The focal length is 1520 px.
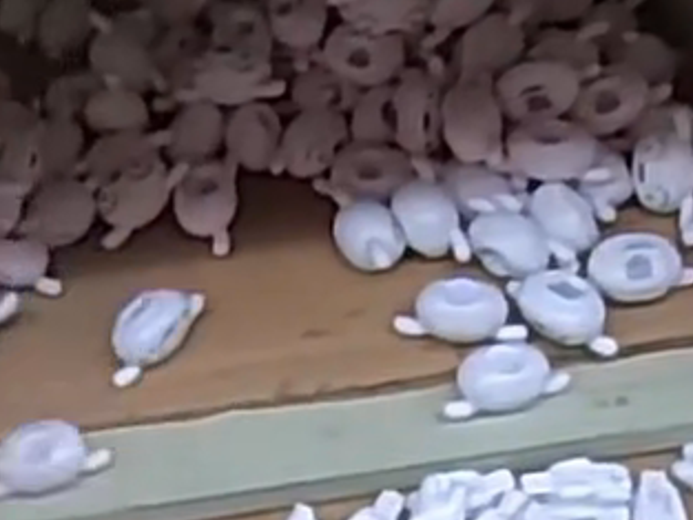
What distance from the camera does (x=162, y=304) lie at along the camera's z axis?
1.368ft

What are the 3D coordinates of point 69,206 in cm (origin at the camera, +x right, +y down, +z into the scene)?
(-8.3, -1.6, 45.3)

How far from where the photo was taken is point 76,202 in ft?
1.488

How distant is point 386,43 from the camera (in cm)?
46.9

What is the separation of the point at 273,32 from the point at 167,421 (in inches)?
5.30

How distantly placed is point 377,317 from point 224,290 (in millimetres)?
45

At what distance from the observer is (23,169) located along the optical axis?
0.446 meters

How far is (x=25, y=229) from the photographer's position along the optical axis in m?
0.443

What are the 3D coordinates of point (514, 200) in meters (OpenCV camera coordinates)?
(0.047, -0.017, 0.444)

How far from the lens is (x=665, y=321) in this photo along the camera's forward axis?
43.0 centimetres

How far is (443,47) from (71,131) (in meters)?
0.117

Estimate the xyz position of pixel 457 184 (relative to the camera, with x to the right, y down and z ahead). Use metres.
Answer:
(0.031, -0.021, 0.448)

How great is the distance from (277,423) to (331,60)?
0.411 ft

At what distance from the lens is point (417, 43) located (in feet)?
1.555

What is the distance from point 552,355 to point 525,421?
2.2cm

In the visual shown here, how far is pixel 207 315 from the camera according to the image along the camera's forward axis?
1.434 feet

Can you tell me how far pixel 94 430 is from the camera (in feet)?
1.328
